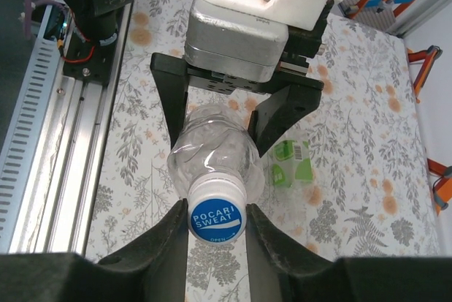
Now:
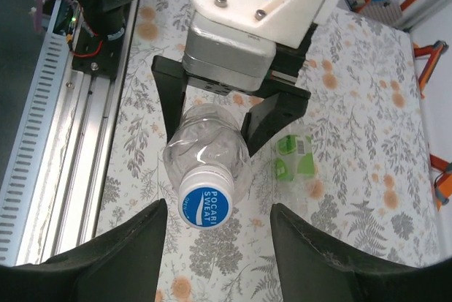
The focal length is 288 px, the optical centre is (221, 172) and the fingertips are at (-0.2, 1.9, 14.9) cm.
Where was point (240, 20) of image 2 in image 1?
[246, 2]
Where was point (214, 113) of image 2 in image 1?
[219, 114]
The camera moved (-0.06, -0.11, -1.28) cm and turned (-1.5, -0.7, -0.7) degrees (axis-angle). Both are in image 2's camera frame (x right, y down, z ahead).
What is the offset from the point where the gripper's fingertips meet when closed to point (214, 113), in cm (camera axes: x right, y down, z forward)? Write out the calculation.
Same point in image 1: (219, 114)
Lens distortion: small
Corrected for the turn = (219, 114) rotated by (1.5, 0.7, 0.7) degrees = (223, 106)
Shift in x = 223 - 214 = 9 px, too small to triangulate
Depth ~ 21.7 cm
Right of the camera = (x - centre x) * depth / focal length = (214 - 221) * 21.7 / 288 = -0.5 cm
Down from the camera = (y - centre y) * depth / focal length = (113 - 172) * 21.7 / 288 = -4.4 cm
Offset = (right, down, depth) - fingertips = (-0.5, -4.4, 21.7) - (-0.2, 1.9, 14.9) = (-0.3, -6.3, 6.8) cm
Between the fingers? no
